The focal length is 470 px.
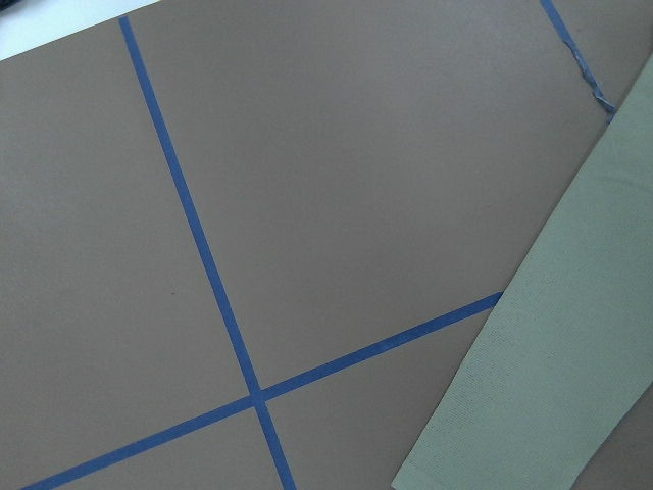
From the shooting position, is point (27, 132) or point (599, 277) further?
point (27, 132)

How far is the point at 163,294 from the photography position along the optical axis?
42.9 cm

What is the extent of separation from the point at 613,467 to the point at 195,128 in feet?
1.567

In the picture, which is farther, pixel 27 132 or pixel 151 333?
pixel 27 132

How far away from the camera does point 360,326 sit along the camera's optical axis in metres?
0.421

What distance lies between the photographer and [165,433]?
0.407 metres

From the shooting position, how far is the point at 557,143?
1.468 feet

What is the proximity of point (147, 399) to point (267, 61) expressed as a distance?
1.100 feet

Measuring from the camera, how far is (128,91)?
46.6 cm

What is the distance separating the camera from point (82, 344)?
0.422m

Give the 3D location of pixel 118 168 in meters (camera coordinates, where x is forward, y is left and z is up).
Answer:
(0.451, 0.198, 0.075)

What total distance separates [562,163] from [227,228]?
1.046 ft

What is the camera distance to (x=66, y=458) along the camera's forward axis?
0.406m

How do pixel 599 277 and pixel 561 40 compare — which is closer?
pixel 599 277

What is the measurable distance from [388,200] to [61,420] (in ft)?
1.142

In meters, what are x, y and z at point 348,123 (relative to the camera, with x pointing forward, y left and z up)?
(0.455, -0.020, 0.120)

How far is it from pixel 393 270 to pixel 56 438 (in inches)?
12.93

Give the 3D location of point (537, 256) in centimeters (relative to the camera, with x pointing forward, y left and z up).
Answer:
(42.8, -18.9, -0.8)

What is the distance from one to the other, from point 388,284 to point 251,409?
0.531ft

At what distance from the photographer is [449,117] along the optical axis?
45.4 cm

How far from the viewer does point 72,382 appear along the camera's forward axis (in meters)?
0.417
